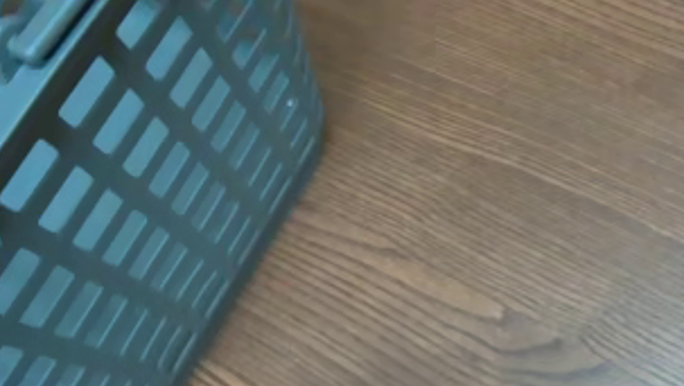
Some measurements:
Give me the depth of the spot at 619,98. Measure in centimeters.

Roughly 48.6cm.

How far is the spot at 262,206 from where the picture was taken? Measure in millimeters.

Roughly 452mm.

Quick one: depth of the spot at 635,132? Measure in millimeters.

Roughly 473mm.

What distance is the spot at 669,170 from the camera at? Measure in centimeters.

Roughly 45.7cm.

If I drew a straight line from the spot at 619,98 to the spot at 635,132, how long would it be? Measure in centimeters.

Roughly 2.8cm.

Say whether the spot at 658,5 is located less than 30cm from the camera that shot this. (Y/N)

N.

